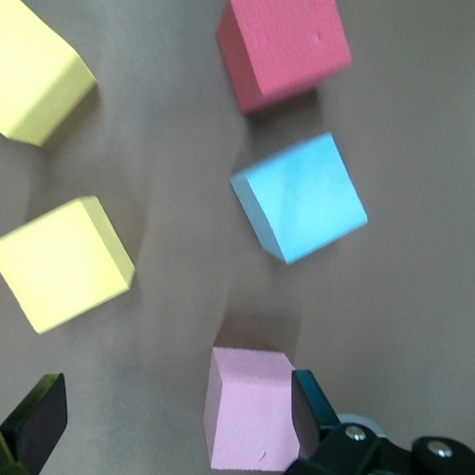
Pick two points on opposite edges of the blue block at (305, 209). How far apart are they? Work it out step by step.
Physical size ~ 6.4 cm
Endpoints: (278, 154), (323, 245)
Size in pixels = sqrt((323 - 278)**2 + (245 - 154)**2) = 102 px
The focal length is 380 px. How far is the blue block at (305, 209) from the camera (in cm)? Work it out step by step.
Distance = focal length * physical size / size in pixels = 380 * 6.4 / 102 = 23.8 cm
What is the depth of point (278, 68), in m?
0.23
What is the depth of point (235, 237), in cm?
29.5
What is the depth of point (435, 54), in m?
0.29
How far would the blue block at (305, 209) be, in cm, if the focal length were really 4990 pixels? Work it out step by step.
Distance = focal length * physical size / size in pixels = 4990 * 6.4 / 102 = 313.1 cm
